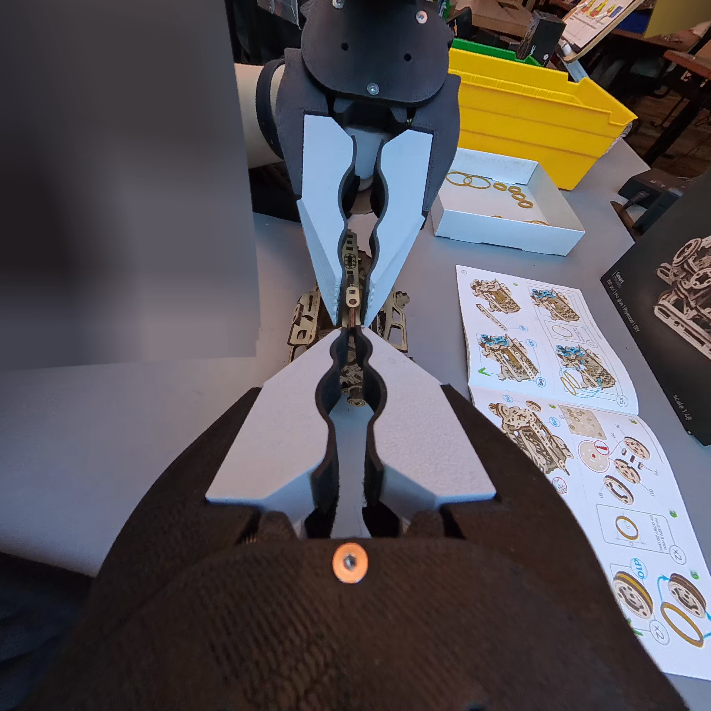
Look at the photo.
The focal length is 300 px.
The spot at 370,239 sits 157 mm from the camera.
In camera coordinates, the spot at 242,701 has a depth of 37 mm.
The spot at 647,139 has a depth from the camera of 3233 mm.
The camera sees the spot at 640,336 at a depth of 288 mm.
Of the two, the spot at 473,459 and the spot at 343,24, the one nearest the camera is the spot at 473,459.
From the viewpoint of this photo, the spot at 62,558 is 148 mm away.
